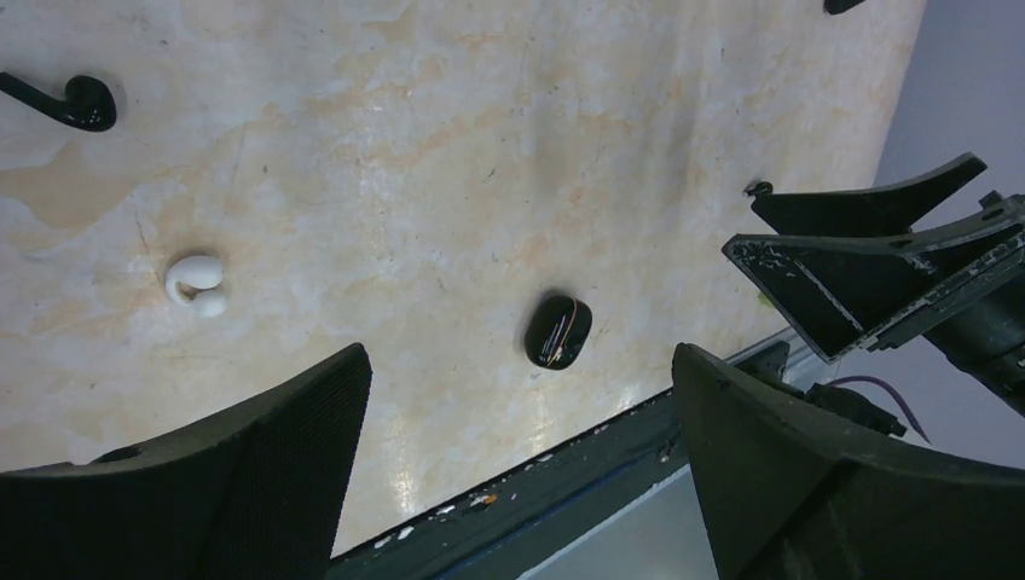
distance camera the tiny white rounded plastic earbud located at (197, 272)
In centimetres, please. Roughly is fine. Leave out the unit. 22
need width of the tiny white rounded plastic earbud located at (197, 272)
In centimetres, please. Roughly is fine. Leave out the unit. 2
